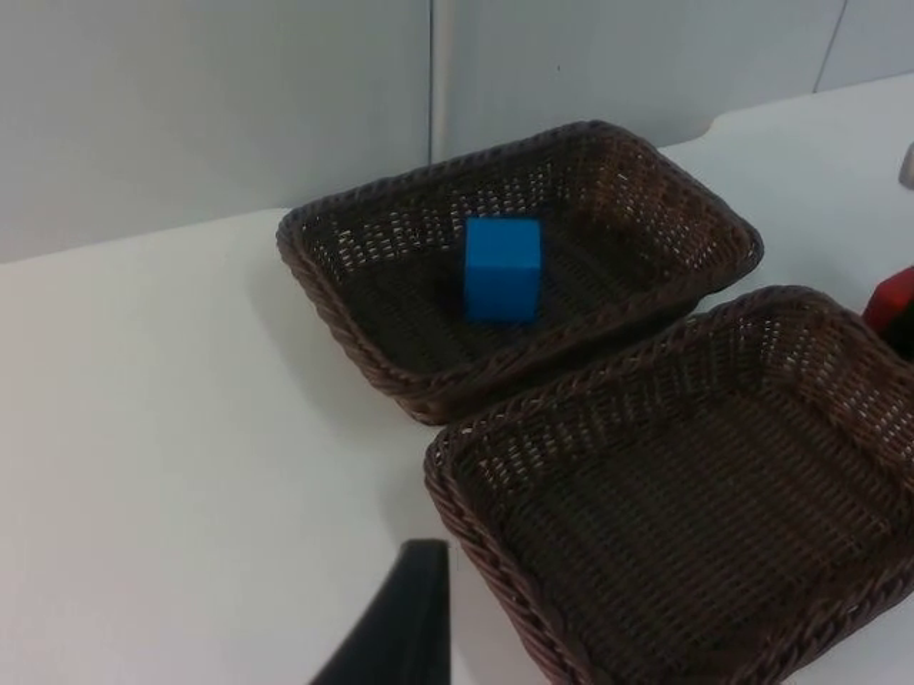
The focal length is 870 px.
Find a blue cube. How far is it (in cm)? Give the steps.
Pixel: (503, 246)
Edges: (502, 219), (502, 321)
Size in the image = 321 - 219 = 102 px
Real size ≈ 6.9 cm
Depth = focal length * real size / size in the image = 870 * 6.9 / 102 = 58.9 cm
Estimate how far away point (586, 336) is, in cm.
52.0
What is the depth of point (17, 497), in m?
0.505
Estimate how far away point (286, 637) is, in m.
0.455
